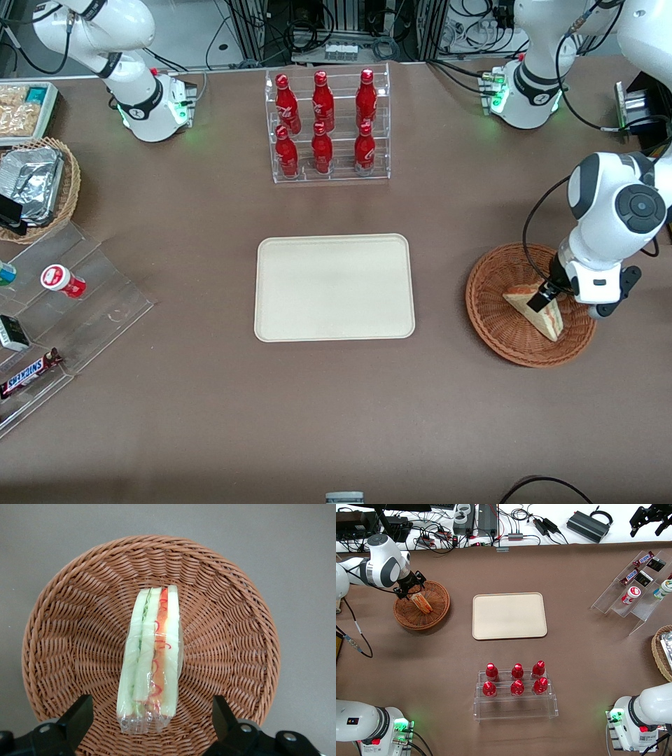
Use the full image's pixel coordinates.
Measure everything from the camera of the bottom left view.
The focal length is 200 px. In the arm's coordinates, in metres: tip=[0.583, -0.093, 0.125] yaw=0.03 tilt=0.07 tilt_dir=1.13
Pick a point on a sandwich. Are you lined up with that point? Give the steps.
Sandwich: pixel (152, 659)
Where the gripper would land: (154, 698)
Offset right in the image ≈ -0.001 m
Offset up in the image ≈ 0.028 m
Image right, in the arm's axes = (cos(yaw), sin(yaw)) = (cos(0.03), sin(0.03)) = (1.000, 0.030)
Image up, in the arm's axes = (-sin(yaw), cos(yaw)) = (-0.030, 1.000)
Move = offset right · image right + offset up · image up = -0.001 · (1.000, 0.030) + 0.028 · (-0.030, 1.000) = (-0.002, 0.028) m
Target = tip + move = (0.583, -0.093) + (-0.002, 0.028) = (0.581, -0.065) m
Length of the move = √((-0.002)² + 0.028²) = 0.028 m
Lined up (within 0.02 m)? 0.028 ≥ 0.02, so no
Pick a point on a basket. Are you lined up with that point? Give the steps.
Basket: pixel (68, 635)
Where the gripper would land: (154, 698)
Offset right in the image ≈ -0.113 m
Offset up in the image ≈ 0.040 m
Image right, in the arm's axes = (cos(yaw), sin(yaw)) = (cos(0.03), sin(0.03)) = (1.000, 0.030)
Image up, in the arm's axes = (-sin(yaw), cos(yaw)) = (-0.030, 1.000)
Move = offset right · image right + offset up · image up = -0.113 · (1.000, 0.030) + 0.040 · (-0.030, 1.000) = (-0.114, 0.037) m
Target = tip + move = (0.583, -0.093) + (-0.114, 0.037) = (0.469, -0.056) m
Length of the move = √((-0.114)² + 0.037²) = 0.120 m
Lined up (within 0.02 m)? 0.120 ≥ 0.02, so no
